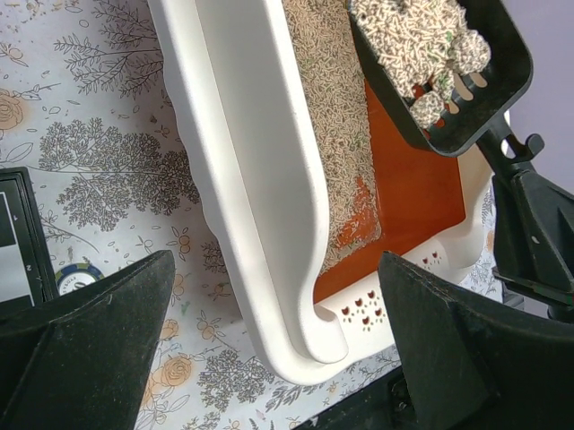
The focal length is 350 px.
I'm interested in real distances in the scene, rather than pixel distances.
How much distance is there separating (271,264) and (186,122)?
10.5 centimetres

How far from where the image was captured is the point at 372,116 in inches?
16.71

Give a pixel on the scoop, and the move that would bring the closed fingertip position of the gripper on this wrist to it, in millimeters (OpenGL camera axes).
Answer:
(439, 72), offset (102, 110, -69)

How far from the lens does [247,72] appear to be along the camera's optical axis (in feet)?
0.633

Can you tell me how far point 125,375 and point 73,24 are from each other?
0.283 m

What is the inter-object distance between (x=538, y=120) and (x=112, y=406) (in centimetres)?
73.2

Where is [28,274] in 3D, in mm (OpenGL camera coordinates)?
(-173, -39, -239)

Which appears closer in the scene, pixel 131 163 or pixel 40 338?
pixel 40 338

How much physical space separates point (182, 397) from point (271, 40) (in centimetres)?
30.3

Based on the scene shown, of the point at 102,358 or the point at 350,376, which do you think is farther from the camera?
the point at 350,376

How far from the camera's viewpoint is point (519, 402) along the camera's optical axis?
66 millimetres

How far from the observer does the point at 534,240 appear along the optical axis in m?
0.232

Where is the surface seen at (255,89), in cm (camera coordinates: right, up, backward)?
(-1.4, 7.1, -19.3)

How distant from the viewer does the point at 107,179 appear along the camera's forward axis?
0.933ft

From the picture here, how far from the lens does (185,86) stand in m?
0.205

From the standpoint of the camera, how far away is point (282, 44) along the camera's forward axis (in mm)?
175

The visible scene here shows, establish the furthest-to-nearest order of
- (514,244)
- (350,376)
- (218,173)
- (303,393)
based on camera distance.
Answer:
1. (350,376)
2. (303,393)
3. (514,244)
4. (218,173)

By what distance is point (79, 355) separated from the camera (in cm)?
8.0
